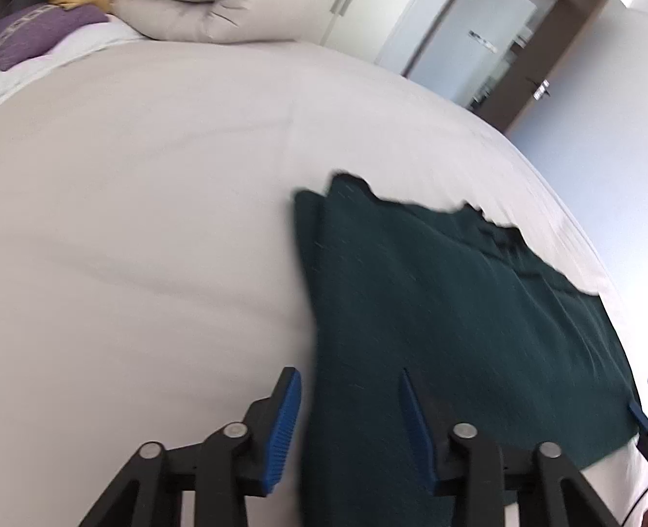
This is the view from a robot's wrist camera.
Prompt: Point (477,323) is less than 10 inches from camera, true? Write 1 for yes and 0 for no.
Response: 1

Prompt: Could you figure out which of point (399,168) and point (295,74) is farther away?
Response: Point (295,74)

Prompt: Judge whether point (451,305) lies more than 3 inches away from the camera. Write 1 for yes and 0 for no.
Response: 1

